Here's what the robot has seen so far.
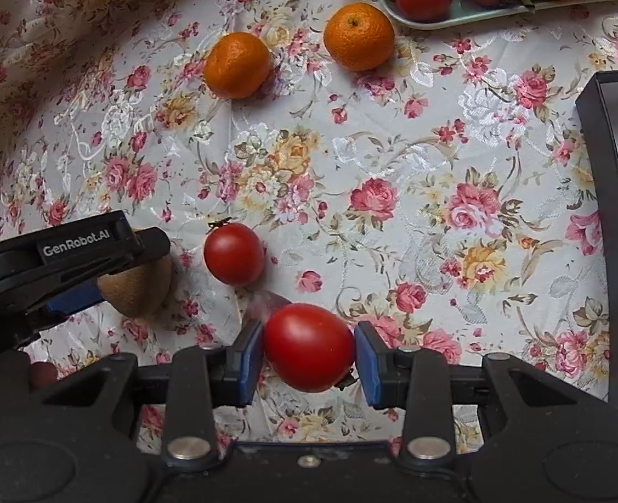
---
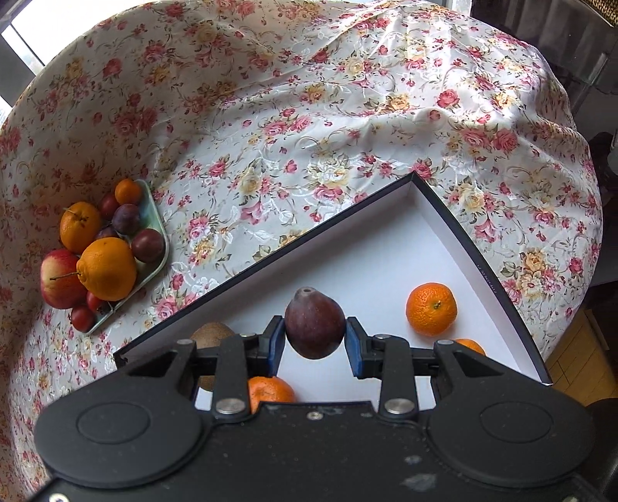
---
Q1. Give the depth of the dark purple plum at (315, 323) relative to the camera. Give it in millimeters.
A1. 121

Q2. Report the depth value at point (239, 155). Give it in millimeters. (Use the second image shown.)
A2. 309

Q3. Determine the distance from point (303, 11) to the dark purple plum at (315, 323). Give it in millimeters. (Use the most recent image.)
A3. 463

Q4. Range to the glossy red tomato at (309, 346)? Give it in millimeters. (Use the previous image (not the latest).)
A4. 123

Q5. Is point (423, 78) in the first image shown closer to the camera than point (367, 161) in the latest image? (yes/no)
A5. yes

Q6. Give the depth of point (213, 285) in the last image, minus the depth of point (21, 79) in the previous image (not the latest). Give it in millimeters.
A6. -43

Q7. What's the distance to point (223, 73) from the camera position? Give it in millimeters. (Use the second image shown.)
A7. 316

